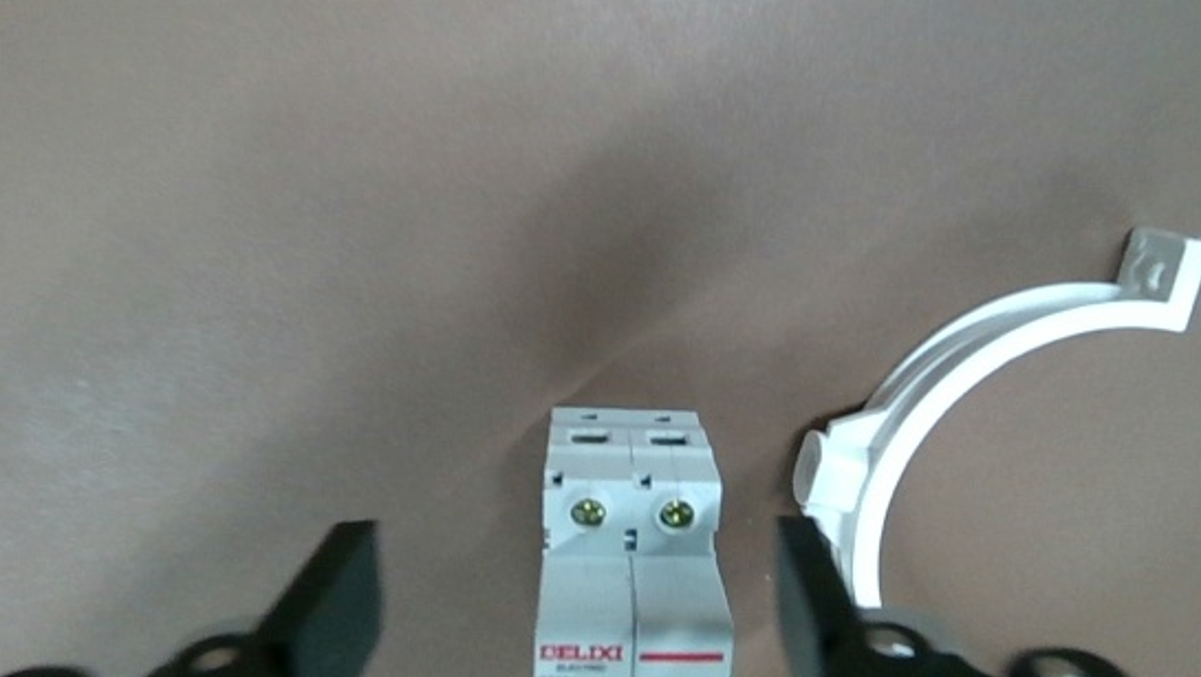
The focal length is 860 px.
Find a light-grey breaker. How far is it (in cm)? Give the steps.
Position in the image: (635, 596)
Opposite edges: (540, 583), (722, 590)
Size in the image = √((722 - 540)² + (590 - 583)²) = 182 px
True size ≈ 3.4 cm
Depth = focal length × true size / size in the image = 860 × 3.4 / 182 = 16.1 cm
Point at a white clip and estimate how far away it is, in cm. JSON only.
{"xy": [981, 375], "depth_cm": 20.2}
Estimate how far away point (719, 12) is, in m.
0.194
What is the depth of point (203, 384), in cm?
20.4
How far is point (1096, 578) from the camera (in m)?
0.226
